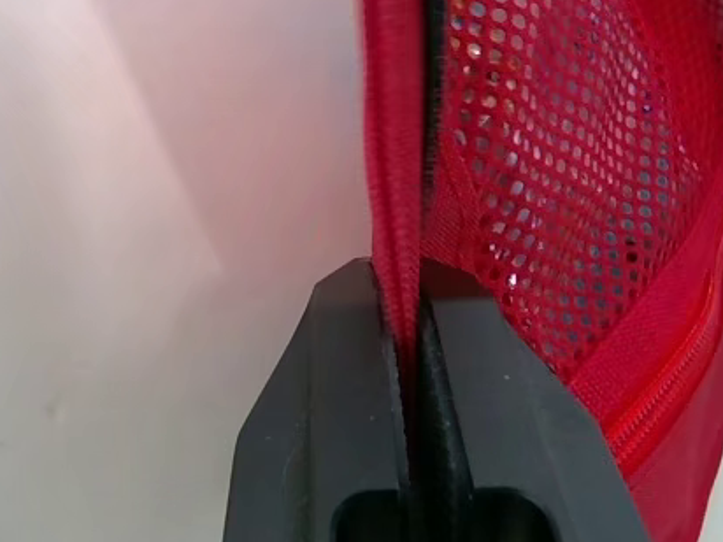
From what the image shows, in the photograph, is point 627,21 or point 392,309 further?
point 627,21

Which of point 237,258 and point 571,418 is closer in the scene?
point 571,418

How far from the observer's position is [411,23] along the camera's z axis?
0.226ft

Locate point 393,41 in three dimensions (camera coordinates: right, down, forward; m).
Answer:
(0.003, -0.023, 0.069)

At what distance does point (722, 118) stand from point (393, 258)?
0.155m

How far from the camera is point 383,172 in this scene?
0.245ft

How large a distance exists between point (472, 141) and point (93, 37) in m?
0.065

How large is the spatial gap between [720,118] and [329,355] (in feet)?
0.540

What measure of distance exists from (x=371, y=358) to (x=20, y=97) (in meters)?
0.071

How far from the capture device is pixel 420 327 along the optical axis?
7.4cm

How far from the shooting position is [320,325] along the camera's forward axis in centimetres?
7.2

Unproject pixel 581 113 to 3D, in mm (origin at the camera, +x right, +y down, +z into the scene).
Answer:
(41, -29, 128)

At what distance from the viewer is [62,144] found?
0.340 feet

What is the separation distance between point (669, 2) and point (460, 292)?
0.137 metres

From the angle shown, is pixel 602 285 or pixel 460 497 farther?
pixel 602 285

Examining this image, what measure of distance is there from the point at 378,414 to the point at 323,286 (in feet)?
0.059

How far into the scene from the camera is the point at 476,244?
0.113m

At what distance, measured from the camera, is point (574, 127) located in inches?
4.96

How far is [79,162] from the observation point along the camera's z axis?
0.105 m

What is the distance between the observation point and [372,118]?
0.237ft

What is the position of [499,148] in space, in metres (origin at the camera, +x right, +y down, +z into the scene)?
(0.023, -0.020, 0.114)
